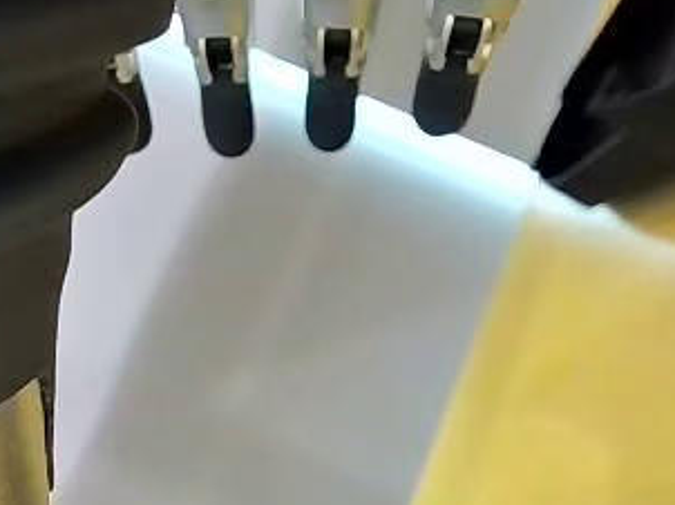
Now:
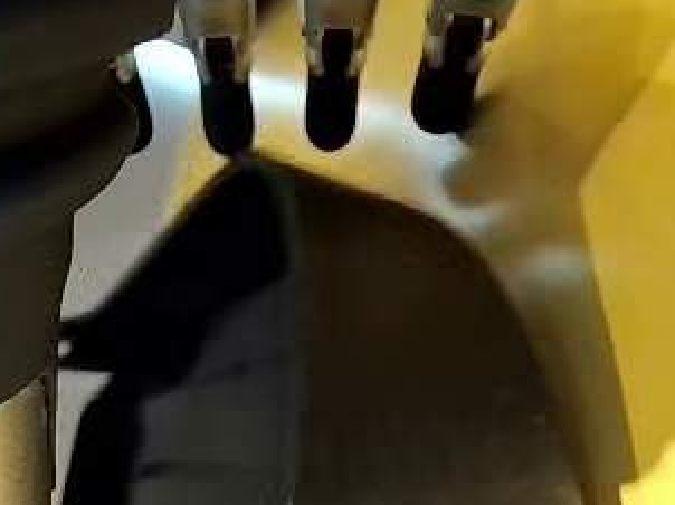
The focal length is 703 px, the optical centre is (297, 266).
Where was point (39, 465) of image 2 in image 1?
on the gripper
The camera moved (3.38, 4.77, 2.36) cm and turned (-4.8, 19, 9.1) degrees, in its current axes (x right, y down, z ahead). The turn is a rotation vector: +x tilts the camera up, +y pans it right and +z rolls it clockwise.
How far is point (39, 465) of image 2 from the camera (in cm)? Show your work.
Same point in image 1: it moves with the camera, so can't triangulate
Depth by eye ≈ 8.6 cm
